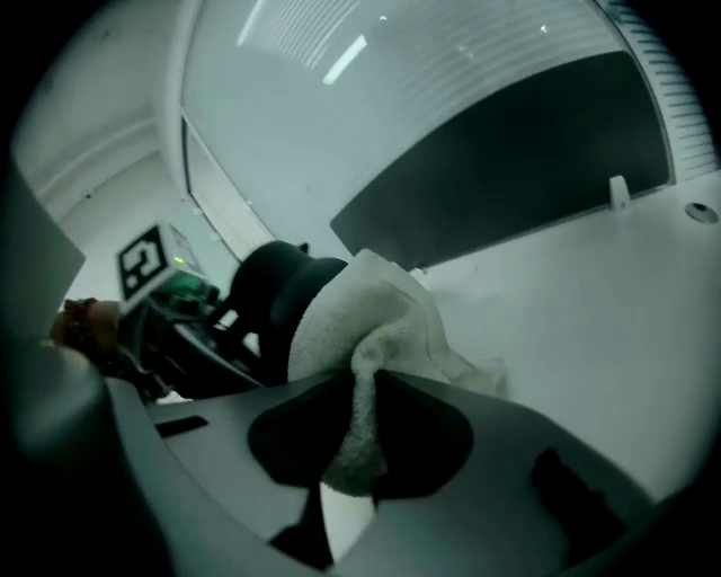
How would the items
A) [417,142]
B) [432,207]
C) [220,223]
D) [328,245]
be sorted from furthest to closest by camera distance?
[220,223], [328,245], [432,207], [417,142]

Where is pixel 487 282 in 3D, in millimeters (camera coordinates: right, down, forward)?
(205, -8, 244)

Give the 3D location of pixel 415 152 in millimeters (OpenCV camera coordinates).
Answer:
(97, -249, 260)

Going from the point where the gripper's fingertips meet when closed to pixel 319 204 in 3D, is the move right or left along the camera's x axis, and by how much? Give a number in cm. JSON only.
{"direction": "left", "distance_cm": 13.3}

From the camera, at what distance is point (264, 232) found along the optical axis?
753 mm

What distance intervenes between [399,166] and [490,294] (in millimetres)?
285

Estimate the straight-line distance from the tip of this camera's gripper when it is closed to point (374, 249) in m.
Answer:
0.384

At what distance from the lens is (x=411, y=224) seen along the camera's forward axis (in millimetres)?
358

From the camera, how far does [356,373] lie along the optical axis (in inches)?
3.86

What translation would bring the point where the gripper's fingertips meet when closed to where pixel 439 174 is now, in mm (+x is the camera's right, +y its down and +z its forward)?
(150, -262, 158)

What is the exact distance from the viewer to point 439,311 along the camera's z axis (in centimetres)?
27.0

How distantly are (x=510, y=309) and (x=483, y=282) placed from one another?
82mm

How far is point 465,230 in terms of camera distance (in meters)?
0.308

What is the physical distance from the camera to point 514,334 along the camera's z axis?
0.152 m

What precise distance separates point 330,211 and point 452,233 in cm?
36.7

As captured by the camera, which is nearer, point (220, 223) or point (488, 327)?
point (488, 327)

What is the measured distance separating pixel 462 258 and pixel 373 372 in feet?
1.142

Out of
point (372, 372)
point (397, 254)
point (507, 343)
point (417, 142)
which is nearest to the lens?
point (372, 372)

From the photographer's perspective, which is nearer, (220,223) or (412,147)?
(412,147)

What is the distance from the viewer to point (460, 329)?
214 millimetres

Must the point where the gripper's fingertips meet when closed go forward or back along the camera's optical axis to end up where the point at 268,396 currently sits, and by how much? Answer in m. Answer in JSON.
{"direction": "back", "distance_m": 0.047}

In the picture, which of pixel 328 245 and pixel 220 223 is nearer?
pixel 328 245

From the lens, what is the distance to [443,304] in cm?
27.8

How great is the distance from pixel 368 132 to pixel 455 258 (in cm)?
35.5

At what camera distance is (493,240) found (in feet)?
0.952

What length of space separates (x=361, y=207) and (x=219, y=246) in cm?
159.0

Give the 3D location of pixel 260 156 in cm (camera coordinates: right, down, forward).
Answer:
(-37.1, -47.9, 47.5)
